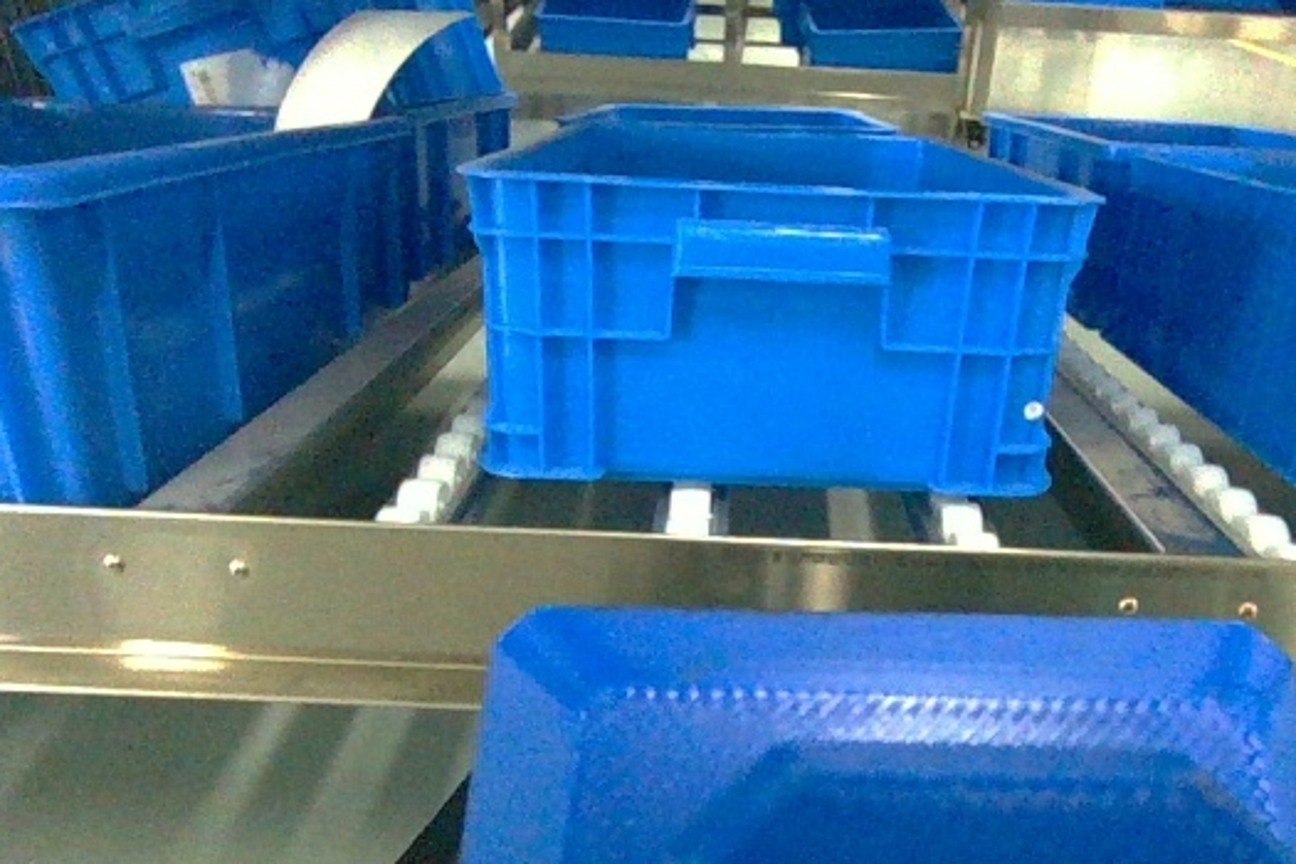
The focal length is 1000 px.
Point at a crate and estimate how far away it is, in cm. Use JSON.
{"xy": [771, 307], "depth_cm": 49.4}
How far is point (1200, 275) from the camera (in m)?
0.699
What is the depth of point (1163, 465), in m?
0.645
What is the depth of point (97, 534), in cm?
44.3
